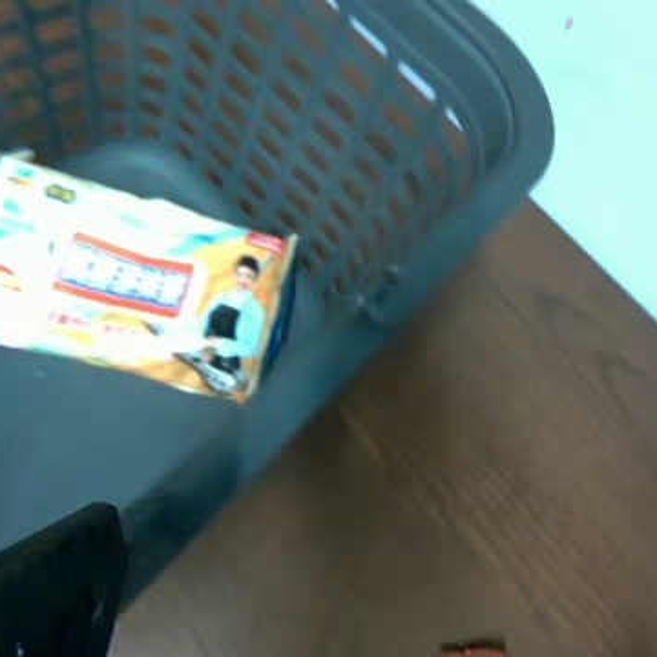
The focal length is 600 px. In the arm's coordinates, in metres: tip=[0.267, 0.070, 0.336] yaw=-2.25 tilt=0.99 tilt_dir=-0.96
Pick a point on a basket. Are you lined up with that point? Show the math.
Basket: at (338, 121)
Spot straight below the gripper: (192, 606)
Offset right in the image ~ 0.026 m
Offset up in the image ~ 0.260 m
Image right, in the arm's axes = (cos(yaw), sin(yaw)) = (cos(-2.25), sin(-2.25)) = (-0.628, -0.778)
Image up, in the arm's axes = (-sin(yaw), cos(yaw)) = (0.778, -0.628)
Move = offset right * image right + offset up * image up = 0.026 * (-0.628, -0.778) + 0.260 * (0.778, -0.628) = (0.186, -0.184) m
New position = tip + move = (0.267, 0.070) + (0.186, -0.184) = (0.453, -0.114) m
Length of the move = sqrt(0.186**2 + (-0.184)**2) = 0.262 m
Lined up (within 0.02 m)? 0.262 >= 0.02, so no
